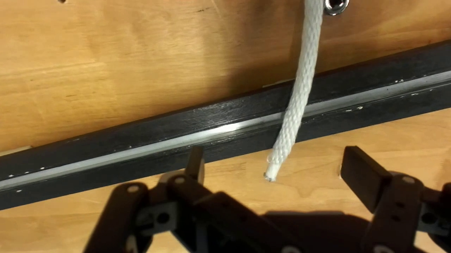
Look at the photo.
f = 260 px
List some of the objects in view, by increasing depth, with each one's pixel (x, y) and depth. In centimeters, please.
- white braided rope: [318, 22]; 24.3 cm
- black metal rail: [417, 81]; 26.3 cm

